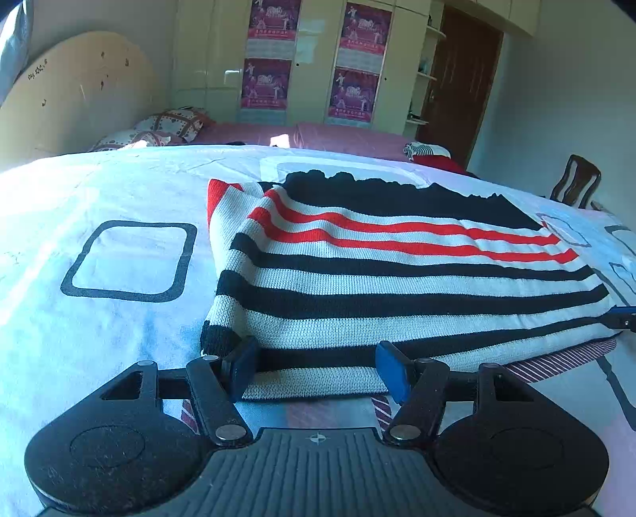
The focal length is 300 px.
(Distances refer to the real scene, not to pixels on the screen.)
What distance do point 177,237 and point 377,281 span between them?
0.571 feet

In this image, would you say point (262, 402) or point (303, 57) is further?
point (303, 57)

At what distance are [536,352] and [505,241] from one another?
0.146 m

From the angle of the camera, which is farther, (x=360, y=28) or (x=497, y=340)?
(x=360, y=28)

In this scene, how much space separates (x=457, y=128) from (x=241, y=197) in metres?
3.536

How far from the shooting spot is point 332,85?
2.134m

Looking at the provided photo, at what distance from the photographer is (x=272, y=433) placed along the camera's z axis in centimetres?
6.2

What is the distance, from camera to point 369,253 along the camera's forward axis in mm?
225

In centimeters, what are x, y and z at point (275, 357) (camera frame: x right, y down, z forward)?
(-2.2, 4.3, 15.2)

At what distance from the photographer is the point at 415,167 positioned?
1.587 ft

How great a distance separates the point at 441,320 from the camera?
18.7 centimetres

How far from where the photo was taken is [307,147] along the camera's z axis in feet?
4.386

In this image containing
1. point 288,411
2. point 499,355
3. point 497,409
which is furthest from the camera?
point 499,355

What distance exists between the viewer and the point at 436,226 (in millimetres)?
270

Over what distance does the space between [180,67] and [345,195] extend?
2482 mm

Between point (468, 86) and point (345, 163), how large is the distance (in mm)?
3311

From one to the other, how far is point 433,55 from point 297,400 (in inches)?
132.29

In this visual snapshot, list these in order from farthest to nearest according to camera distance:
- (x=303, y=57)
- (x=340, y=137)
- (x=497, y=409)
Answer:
1. (x=303, y=57)
2. (x=340, y=137)
3. (x=497, y=409)

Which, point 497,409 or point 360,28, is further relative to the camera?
point 360,28

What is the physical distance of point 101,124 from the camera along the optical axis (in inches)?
39.94

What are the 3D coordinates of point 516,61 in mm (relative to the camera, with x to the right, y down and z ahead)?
(2207, -2359, 2081)

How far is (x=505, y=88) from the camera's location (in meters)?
2.388

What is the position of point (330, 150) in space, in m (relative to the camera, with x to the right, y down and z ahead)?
(0.063, -0.576, 1.293)
